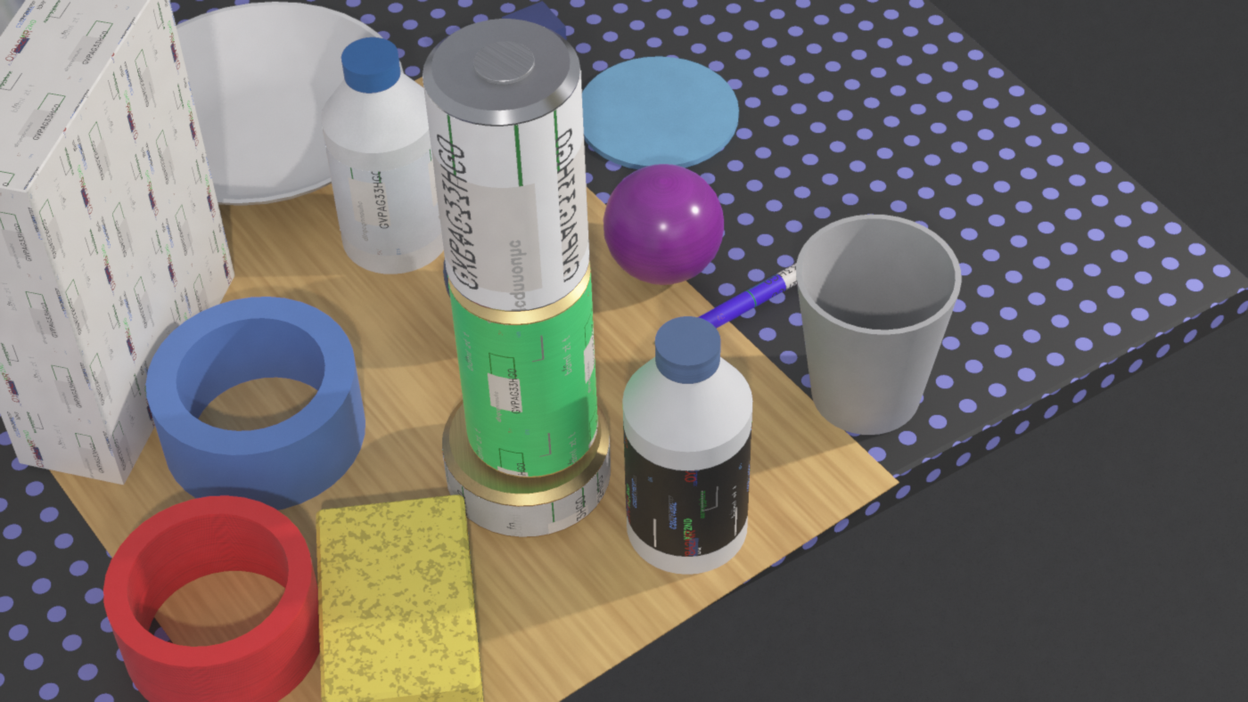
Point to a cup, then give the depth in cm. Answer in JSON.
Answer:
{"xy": [874, 294], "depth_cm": 109.5}

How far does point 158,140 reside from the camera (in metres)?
1.040

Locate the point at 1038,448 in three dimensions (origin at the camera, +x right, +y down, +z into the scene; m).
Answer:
(0.368, 0.087, 1.843)

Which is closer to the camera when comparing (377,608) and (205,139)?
(377,608)

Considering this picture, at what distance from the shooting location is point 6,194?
0.921 m

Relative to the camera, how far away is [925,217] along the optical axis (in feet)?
3.916

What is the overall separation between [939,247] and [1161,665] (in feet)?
2.509

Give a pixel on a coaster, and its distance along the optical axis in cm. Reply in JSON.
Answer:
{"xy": [659, 112], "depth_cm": 125.1}

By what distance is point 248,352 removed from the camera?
3.627 feet

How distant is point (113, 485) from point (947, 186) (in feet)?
1.642

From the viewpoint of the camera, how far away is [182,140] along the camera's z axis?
1.068 metres

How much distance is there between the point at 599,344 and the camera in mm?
1134

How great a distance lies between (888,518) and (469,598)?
0.862 metres

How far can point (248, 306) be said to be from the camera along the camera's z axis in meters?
1.092

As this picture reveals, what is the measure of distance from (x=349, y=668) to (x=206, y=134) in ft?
1.356

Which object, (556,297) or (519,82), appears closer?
(519,82)

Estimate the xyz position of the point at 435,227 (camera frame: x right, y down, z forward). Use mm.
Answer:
(-106, -69, 1163)

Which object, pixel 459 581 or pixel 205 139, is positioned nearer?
pixel 459 581

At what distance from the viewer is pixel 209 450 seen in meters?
1.029
